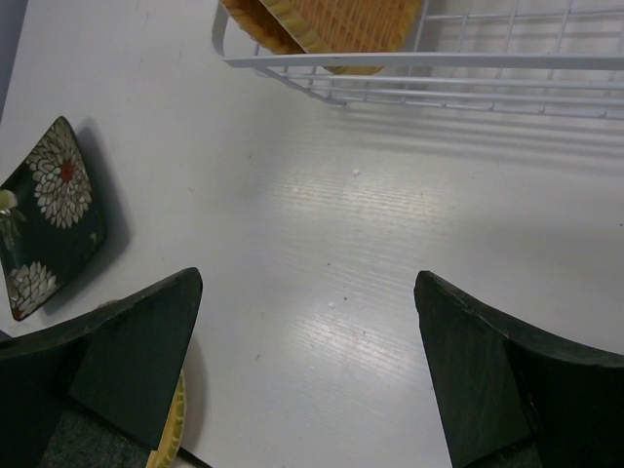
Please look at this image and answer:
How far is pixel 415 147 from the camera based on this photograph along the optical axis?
285 mm

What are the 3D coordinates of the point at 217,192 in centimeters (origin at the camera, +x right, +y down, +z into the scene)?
(-9.8, -3.8, 36.9)

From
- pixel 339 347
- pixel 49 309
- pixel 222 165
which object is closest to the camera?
pixel 339 347

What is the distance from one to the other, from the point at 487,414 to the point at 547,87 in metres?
0.217

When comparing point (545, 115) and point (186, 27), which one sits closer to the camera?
point (545, 115)

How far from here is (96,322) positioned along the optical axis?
9.2 cm

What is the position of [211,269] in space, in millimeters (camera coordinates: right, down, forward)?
(-103, 35, 363)

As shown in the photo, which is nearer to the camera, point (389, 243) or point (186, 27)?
point (389, 243)

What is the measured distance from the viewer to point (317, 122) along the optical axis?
0.326 metres

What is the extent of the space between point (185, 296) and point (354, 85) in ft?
0.798

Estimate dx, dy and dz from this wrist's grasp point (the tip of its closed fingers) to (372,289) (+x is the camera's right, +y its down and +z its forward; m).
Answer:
(0.045, 0.024, 0.140)

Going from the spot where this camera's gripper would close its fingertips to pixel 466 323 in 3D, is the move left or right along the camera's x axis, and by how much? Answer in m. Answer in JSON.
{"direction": "right", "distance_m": 0.042}

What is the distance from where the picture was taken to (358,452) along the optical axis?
28.1cm

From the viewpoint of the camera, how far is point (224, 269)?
13.98 inches

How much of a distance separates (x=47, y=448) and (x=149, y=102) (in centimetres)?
42.8

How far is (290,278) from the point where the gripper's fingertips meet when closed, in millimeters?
176

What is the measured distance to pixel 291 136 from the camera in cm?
33.7

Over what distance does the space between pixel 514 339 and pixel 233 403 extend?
1.012 feet

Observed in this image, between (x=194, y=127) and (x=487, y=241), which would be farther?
(x=194, y=127)

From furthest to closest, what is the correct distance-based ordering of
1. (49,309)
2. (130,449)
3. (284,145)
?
(49,309) > (284,145) > (130,449)

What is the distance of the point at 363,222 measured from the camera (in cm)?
29.8

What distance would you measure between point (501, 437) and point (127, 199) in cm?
44.2

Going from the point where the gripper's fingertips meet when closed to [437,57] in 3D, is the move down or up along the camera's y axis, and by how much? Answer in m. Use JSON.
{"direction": "up", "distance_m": 0.096}

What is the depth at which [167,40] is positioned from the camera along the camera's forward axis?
1.395 ft

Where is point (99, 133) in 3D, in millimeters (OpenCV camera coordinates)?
(-271, -122, 467)

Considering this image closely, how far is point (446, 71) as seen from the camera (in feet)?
0.917

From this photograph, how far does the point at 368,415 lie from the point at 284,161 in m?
0.216
